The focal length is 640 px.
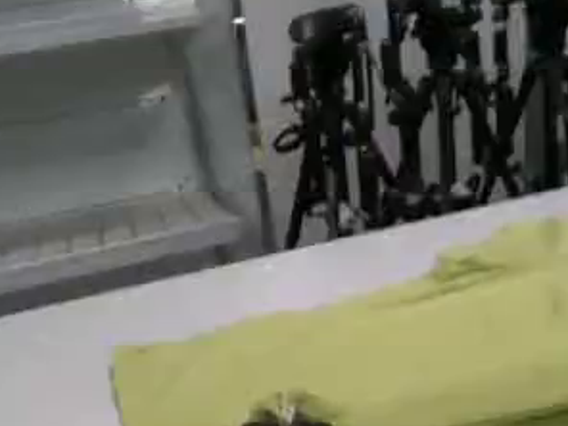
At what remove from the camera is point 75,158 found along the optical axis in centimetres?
137.0

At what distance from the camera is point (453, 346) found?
40.7 cm

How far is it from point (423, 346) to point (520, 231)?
9.49 inches

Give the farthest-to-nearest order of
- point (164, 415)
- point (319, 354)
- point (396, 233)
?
point (396, 233), point (319, 354), point (164, 415)

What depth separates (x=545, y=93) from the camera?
1485 mm

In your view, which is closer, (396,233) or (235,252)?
(396,233)

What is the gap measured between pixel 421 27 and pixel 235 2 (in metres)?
0.56

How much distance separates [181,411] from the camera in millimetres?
364

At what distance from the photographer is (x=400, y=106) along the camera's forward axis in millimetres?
1305

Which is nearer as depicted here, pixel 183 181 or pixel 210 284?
pixel 210 284

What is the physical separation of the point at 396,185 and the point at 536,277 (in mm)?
886

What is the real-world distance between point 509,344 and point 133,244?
756mm

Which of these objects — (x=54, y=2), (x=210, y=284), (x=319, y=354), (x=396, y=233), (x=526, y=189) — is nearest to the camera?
(x=319, y=354)

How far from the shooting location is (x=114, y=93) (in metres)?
1.38

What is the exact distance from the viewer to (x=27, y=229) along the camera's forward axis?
1.25m

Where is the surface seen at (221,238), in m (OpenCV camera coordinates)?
(-0.107, 0.046, 1.071)

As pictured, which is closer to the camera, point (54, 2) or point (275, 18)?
point (54, 2)

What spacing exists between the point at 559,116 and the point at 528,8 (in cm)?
24.4

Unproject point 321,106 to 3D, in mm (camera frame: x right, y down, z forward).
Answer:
(72, -209, 1300)

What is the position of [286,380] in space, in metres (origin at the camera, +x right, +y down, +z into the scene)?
(0.001, 0.104, 0.386)

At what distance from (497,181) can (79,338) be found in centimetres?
125.4

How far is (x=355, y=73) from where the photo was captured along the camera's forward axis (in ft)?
3.80

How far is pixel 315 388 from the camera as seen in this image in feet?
1.22
